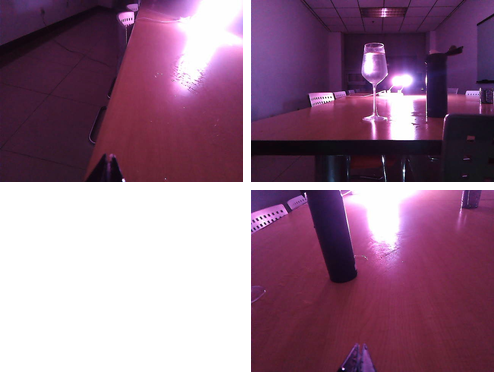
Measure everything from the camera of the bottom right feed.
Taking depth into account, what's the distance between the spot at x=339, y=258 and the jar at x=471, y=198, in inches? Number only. 27.3
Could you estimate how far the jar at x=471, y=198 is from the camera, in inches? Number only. 29.2
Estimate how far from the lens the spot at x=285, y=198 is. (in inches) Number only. 51.4
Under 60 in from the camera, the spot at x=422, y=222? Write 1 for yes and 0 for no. 1
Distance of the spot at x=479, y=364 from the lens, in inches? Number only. 7.9
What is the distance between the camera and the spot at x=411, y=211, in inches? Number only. 32.9
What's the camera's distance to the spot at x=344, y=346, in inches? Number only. 9.6
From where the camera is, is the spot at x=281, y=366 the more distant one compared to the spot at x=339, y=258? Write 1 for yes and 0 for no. 0
